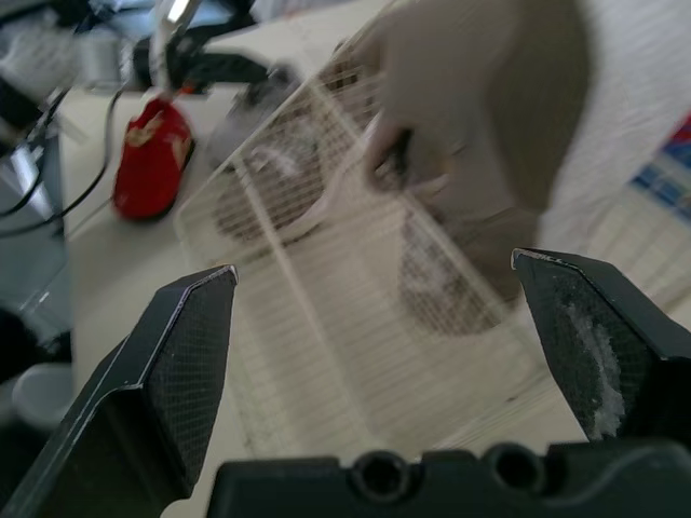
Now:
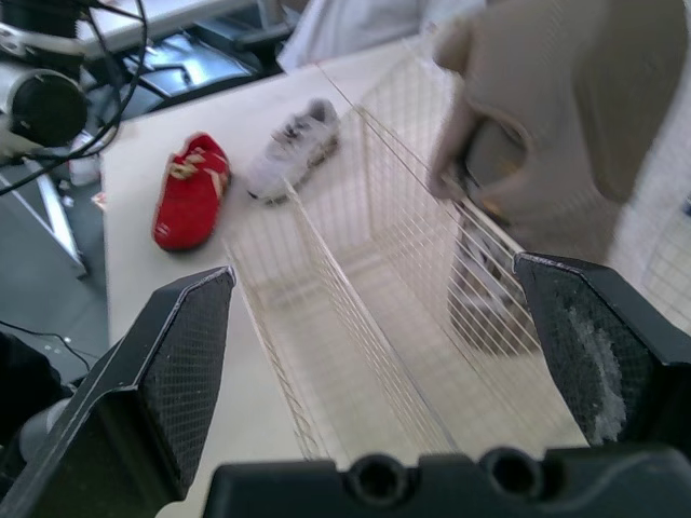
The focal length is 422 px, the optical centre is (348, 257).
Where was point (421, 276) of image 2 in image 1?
[379, 252]
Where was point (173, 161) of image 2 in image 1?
[130, 127]
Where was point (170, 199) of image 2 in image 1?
[128, 167]
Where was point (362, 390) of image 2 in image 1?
[314, 364]
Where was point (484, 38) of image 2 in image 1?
[398, 45]
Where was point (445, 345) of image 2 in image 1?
[397, 322]
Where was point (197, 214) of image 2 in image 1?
[155, 183]
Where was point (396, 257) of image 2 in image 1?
[356, 232]
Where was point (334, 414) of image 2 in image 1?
[286, 388]
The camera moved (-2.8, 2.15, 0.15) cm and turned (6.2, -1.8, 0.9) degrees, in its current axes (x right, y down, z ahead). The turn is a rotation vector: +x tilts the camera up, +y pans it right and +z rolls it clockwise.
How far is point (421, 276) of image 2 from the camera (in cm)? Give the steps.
In image 1: (379, 252)
Lens distortion: small
Corrected for the turn = (379, 252) rotated by (-6.2, 1.8, -0.9) degrees = (393, 297)
Disparity in x = 393 − 421 = -28 px
Pixels from centre = 393 − 348 = 45 px
Depth = (focal length × move right − pixels from centre × move ahead) ÷ disparity = (422 × (-2.8) − 45 × 0.15) ÷ (-28) = (-1181.6 − 6.75) ÷ (-28) = -1188.35 ÷ (-28) = 42.4 cm
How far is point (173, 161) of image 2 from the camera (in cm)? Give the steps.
In image 1: (130, 127)
Lens distortion: small
Corrected for the turn = (130, 127) rotated by (-6.2, 1.8, -0.9) degrees = (150, 180)
Disparity in x = 150 − 173 = -23 px
Pixels from centre = 150 − 348 = -198 px
Depth = (focal length × move right − pixels from centre × move ahead) ÷ disparity = (422 × (-2.8) − (-198) × 0.15) ÷ (-23) = (-1181.6 − (-29.7)) ÷ (-23) = -1151.9 ÷ (-23) = 50.1 cm
